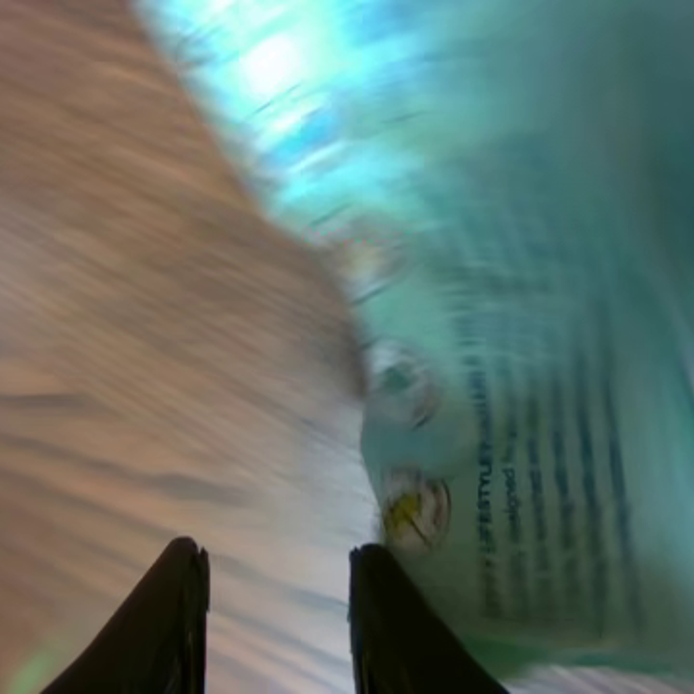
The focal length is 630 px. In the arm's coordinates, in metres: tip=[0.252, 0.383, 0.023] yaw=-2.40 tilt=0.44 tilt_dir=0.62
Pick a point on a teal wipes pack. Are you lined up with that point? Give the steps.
Teal wipes pack: pixel (581, 180)
Spot straight below the gripper: (365, 466)
Offset right in the picture ≈ 0.030 m
Offset up in the picture ≈ 0.057 m
Picture right, in the arm's axes = (cos(yaw), sin(yaw)) = (cos(-2.40), sin(-2.40)) = (-0.737, -0.675)
Picture up, in the arm's axes = (-sin(yaw), cos(yaw)) = (0.675, -0.737)
Move = offset right * picture right + offset up * picture up = 0.030 * (-0.737, -0.675) + 0.057 * (0.675, -0.737) = (0.016, -0.062) m
Target = tip + move = (0.252, 0.383) + (0.016, -0.062) = (0.268, 0.321) m
Length of the move = sqrt(0.016^2 + (-0.062)^2) = 0.064 m
Lined up (within 0.02 m)? 0.064 >= 0.02, so no
